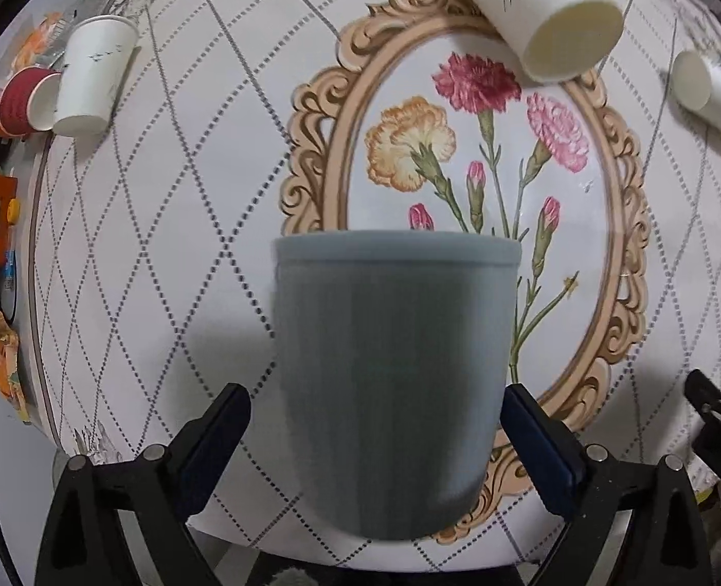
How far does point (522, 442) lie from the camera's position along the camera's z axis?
0.09 metres

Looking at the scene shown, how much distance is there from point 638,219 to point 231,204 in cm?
23.1

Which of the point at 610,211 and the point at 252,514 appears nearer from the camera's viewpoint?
the point at 610,211

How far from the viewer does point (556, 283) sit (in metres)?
0.14

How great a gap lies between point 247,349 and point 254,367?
1.0 cm

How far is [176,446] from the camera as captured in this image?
7.0 cm

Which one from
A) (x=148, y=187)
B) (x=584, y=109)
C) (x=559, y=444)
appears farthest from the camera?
(x=148, y=187)

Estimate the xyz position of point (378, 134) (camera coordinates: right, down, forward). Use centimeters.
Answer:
(0.8, -7.8, 14.1)

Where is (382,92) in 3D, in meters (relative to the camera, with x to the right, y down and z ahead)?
(0.011, -0.104, 0.139)

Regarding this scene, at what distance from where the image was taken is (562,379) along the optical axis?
0.14m

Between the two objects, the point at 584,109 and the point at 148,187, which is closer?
the point at 584,109

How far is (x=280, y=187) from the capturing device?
149 millimetres

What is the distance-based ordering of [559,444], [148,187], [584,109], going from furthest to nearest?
[148,187] > [584,109] > [559,444]

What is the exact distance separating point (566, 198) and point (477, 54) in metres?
0.10

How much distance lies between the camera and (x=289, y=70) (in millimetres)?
144

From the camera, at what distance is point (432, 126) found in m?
0.14

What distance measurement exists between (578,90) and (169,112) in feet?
0.84

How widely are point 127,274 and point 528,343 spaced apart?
24.2 centimetres

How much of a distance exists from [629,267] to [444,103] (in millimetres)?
137

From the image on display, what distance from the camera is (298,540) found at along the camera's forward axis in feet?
0.54

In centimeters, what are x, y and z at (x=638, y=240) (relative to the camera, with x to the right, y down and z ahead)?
(15.9, -3.1, 12.6)

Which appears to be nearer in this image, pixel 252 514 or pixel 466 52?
pixel 466 52

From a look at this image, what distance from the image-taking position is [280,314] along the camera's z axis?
153 millimetres
